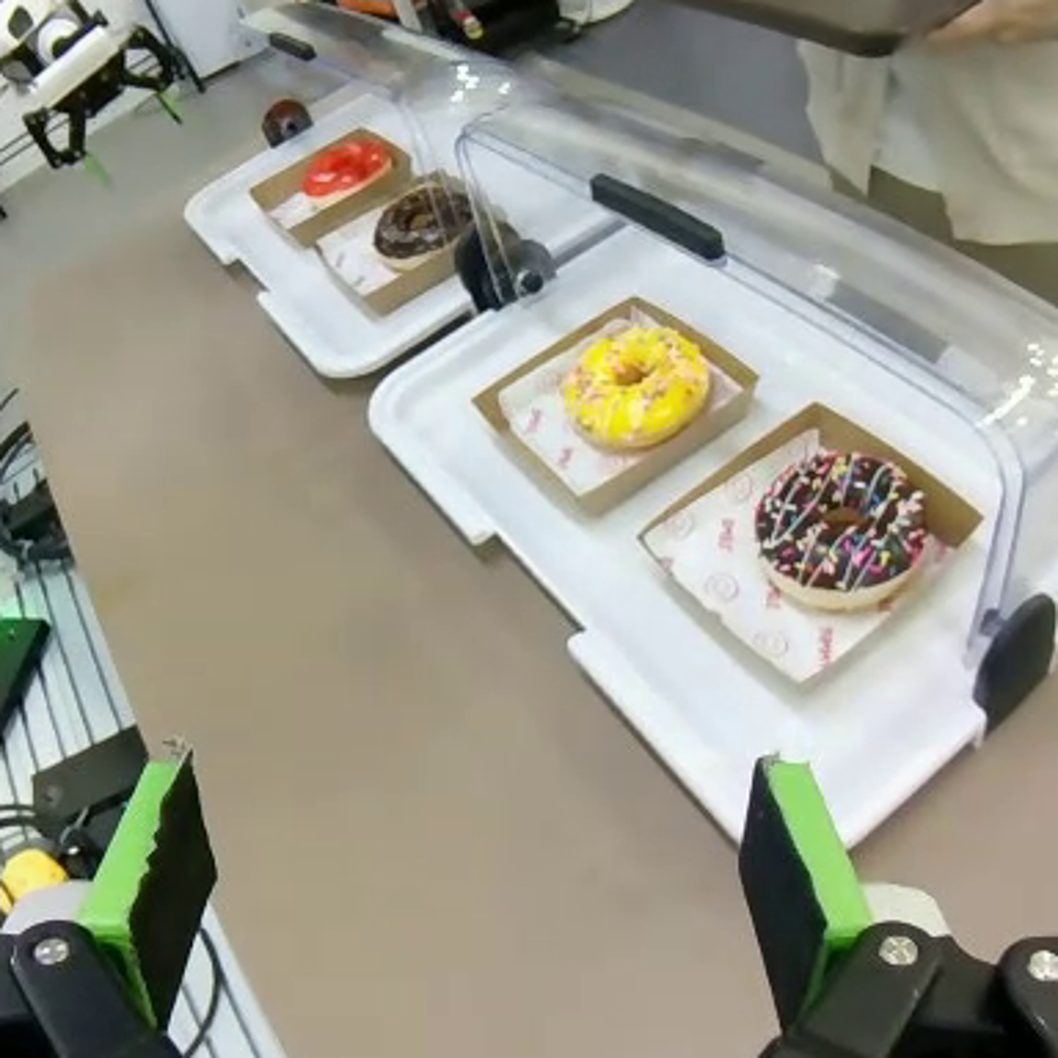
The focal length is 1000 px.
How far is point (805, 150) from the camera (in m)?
2.191
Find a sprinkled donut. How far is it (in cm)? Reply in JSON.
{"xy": [841, 516], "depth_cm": 49.5}
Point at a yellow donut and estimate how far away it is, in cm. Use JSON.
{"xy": [637, 384], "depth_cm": 61.9}
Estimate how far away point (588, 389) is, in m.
0.635
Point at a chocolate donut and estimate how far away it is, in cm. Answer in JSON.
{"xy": [411, 227], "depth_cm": 84.2}
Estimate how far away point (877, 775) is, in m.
0.420
